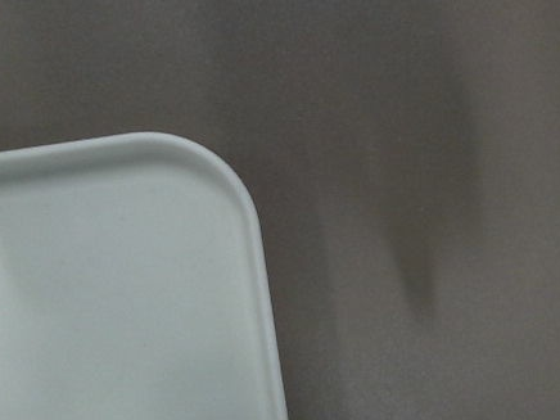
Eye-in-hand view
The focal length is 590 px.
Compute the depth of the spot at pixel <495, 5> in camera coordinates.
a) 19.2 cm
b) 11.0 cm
a
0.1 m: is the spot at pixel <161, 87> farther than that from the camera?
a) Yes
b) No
a
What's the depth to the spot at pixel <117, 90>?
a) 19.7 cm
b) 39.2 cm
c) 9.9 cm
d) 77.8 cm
a
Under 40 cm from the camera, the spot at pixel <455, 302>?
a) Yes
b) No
a
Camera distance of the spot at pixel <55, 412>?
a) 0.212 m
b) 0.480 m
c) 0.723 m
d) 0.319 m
a
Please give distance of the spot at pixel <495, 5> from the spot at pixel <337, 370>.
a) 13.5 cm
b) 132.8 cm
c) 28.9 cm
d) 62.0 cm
a
